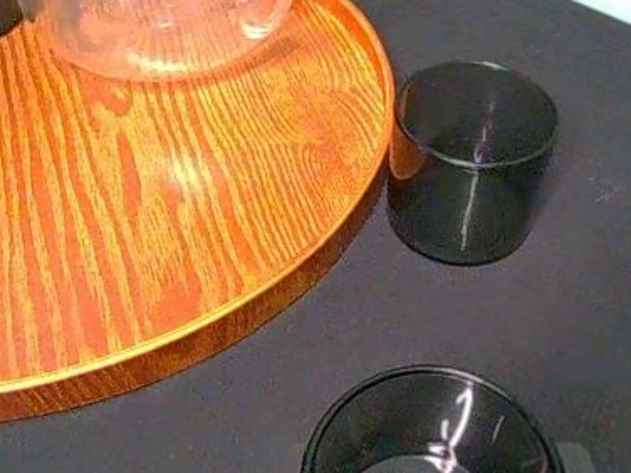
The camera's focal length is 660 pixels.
> does pixel (349, 77) exceed 60 centimeters in distance from the camera
Answer yes or no.
No.
> Distance of pixel (39, 316) from the lens? Use centimeters. No need to be exact. Use a full sentence.
The camera is separated from pixel (39, 316) by 27 centimeters.
> Depth of pixel (611, 269) from the viewer? Use centimeters. No need to be exact. Use a full sentence.
The distance from the camera to pixel (611, 269) is 27 centimeters.
> If I drew a straight line from pixel (39, 316) to pixel (349, 77), how long would it be? Use centimeters. No need to be exact. Use a full sentence.
The real-world distance between pixel (39, 316) and pixel (349, 77) is approximately 20 centimeters.
> What depth would a depth sensor at the camera report for pixel (354, 291)? Use centimeters. No need to be exact. Use a full sentence.
The picture puts pixel (354, 291) at a depth of 27 centimeters.
> Is pixel (401, 314) nearer the camera than pixel (390, 0), or is it the reverse? Use a full sentence.
Looking at pixel (401, 314) and pixel (390, 0), the camera sits closer to pixel (401, 314).
